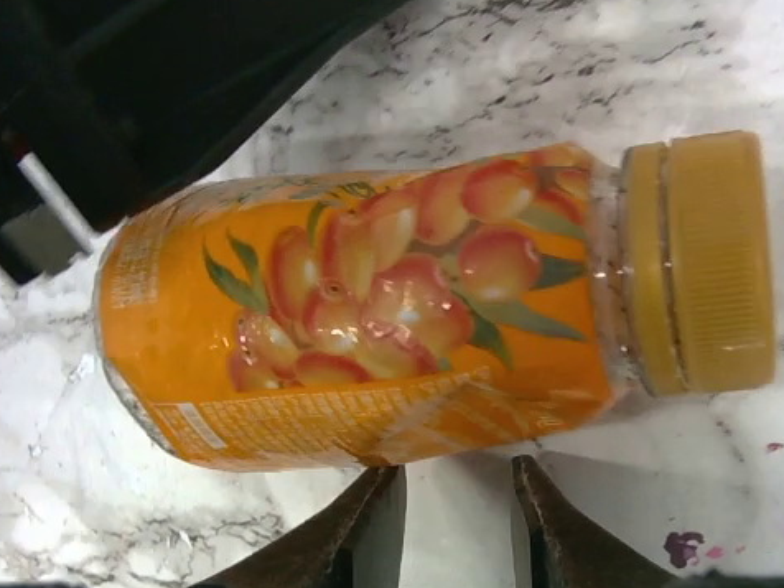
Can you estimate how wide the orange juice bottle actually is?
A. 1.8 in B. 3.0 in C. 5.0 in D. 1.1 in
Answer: A.
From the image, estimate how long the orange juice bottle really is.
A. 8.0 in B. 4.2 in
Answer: B.
